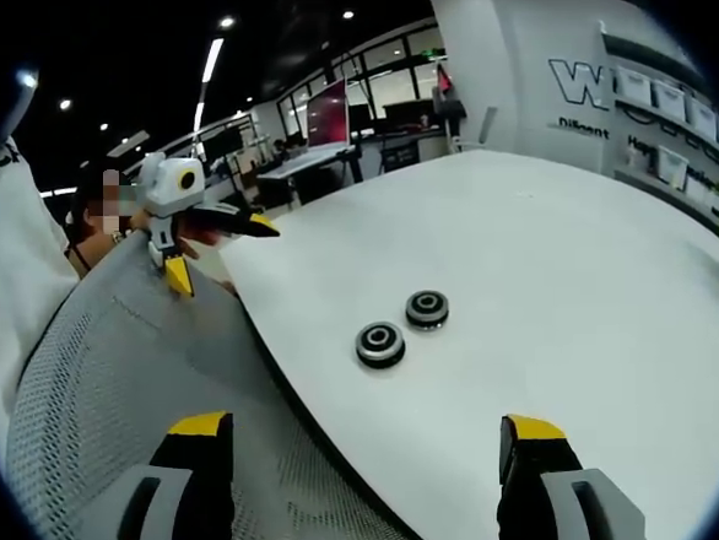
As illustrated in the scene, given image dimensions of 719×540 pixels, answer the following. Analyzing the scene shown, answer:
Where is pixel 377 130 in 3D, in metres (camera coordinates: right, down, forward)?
(0.180, -1.509, 2.511)

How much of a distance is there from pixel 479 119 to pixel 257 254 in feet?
7.59

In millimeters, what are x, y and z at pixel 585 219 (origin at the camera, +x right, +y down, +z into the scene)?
(448, -113, 364)

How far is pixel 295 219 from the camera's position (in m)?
0.62

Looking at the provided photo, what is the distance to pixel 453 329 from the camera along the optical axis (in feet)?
0.77

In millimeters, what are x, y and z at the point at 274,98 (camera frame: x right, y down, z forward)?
(-1904, -3841, 4640)

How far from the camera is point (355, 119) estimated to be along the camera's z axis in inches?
98.19

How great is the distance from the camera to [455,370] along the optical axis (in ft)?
0.64

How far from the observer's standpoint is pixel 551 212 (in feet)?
1.32

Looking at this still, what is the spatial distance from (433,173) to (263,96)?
18.117 ft

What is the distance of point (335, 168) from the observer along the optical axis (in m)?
2.44

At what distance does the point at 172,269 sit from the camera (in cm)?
20.8

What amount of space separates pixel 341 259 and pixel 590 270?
37.0cm

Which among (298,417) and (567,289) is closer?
(298,417)

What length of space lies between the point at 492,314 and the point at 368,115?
115.05 inches

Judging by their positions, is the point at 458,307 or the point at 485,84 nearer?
the point at 458,307

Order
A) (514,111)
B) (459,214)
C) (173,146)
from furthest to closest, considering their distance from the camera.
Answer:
(173,146)
(514,111)
(459,214)

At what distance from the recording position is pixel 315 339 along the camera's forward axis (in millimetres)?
264

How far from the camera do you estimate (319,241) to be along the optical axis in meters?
0.47

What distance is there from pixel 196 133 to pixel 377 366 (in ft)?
20.10

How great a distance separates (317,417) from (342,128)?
772mm

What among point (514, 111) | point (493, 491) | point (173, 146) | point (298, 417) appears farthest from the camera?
point (173, 146)

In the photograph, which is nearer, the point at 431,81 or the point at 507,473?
the point at 507,473
